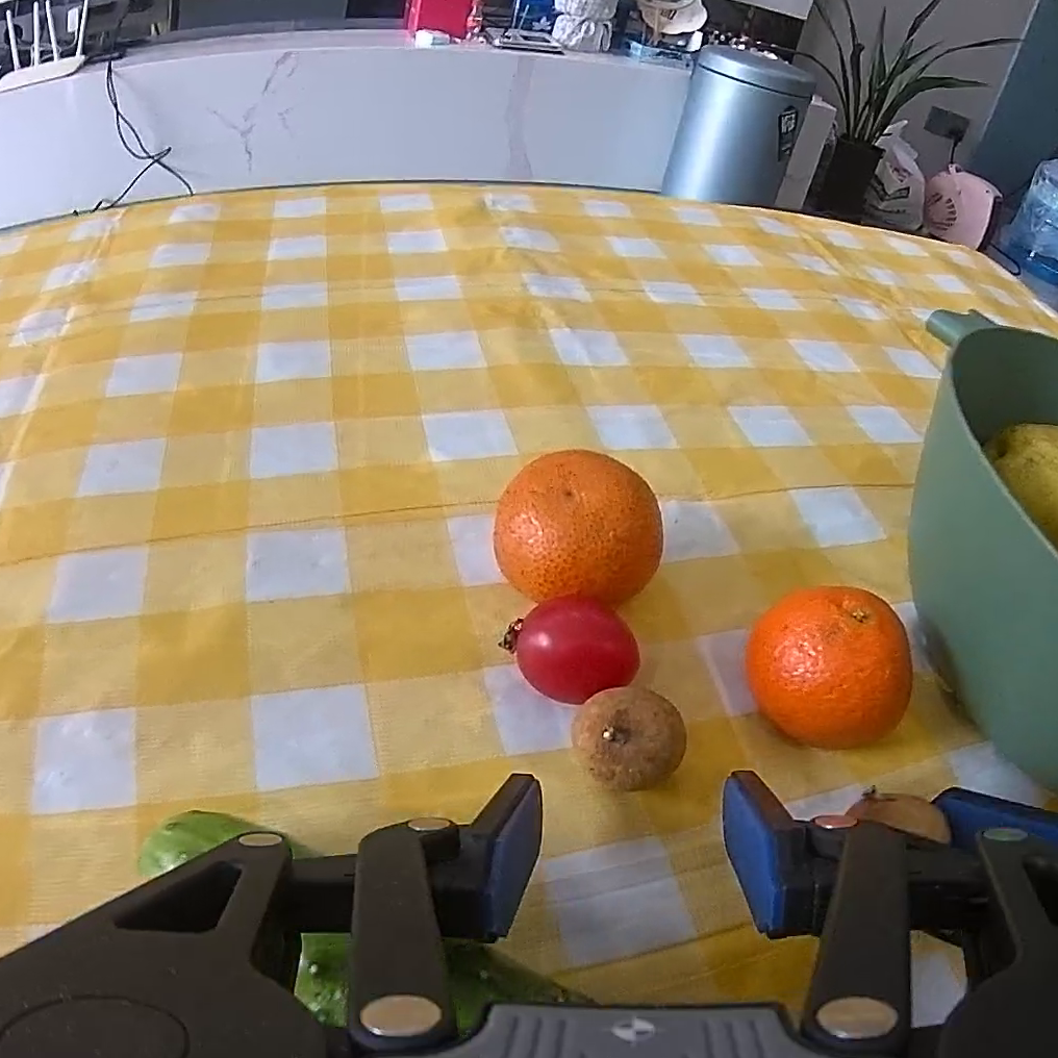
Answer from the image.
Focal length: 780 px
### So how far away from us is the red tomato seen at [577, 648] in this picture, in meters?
roughly 0.19 m

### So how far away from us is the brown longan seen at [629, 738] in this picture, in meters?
roughly 0.18 m

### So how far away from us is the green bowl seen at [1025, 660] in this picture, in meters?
roughly 0.18 m

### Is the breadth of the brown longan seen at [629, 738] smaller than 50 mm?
yes

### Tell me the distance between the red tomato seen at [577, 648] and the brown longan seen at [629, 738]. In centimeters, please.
roughly 3 cm

